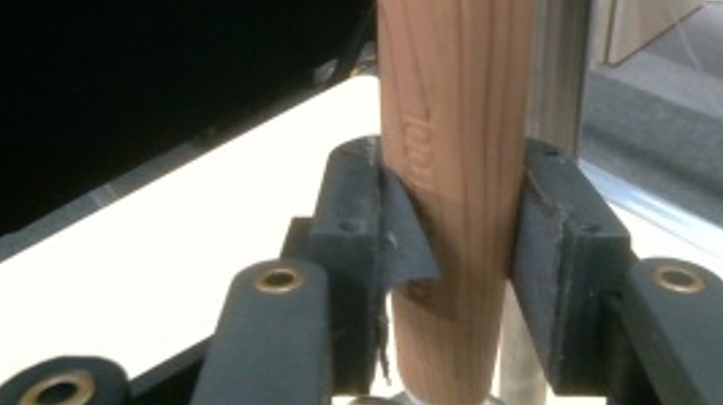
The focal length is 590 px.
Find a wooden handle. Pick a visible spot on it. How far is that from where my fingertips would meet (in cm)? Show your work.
Where the fingertips would meet: at (433, 189), depth ≈ 11.2 cm
Wooden handle: at (457, 159), depth ≈ 8.6 cm
Ahead = object depth − fingertip depth = 8.6 − 11.2 = -2.6 cm
Right of the fingertips ≈ 0.1 cm
Down from the fingertips ≈ -0.6 cm
Distance = √(ahead² + right² + down²) = √((-2.6)² + 0.1² + (-0.6)²) = 2.7 cm
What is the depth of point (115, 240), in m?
0.557
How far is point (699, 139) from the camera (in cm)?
158.8
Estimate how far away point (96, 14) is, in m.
0.627
